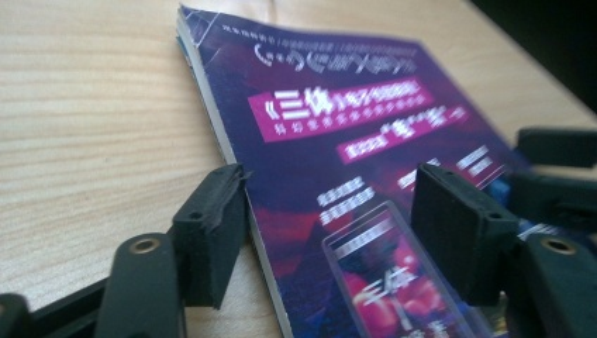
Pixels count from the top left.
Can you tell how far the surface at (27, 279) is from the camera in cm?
approx. 8.6cm
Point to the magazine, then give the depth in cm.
(338, 127), 15.3cm
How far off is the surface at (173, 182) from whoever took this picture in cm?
approx. 11.7cm
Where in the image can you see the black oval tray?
not found
